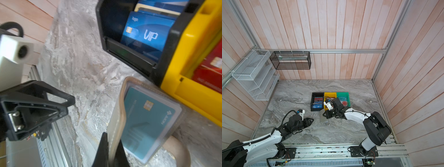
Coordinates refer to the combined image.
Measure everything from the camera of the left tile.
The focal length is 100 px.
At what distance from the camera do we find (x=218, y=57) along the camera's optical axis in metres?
0.10

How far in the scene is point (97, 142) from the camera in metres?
0.20

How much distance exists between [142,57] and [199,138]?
0.367 ft

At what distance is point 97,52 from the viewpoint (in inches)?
9.30

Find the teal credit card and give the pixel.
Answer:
[145, 122]

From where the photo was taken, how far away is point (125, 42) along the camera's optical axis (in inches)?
7.09

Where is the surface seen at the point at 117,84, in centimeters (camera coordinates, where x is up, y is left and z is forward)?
(-0.2, -1.3, 18.9)

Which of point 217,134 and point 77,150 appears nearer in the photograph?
point 217,134

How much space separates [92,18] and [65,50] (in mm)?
144

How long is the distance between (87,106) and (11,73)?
0.480ft

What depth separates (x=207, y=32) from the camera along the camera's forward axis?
69 mm

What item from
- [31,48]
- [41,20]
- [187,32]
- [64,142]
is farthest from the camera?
[41,20]

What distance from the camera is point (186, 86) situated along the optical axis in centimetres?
9.2

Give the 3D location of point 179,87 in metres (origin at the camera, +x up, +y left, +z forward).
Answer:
(-0.003, -0.069, 0.097)

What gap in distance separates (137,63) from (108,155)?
4.13 inches

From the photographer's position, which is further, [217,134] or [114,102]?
[114,102]

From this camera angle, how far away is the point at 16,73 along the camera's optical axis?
0.15 meters

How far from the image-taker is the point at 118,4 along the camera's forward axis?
0.479 ft
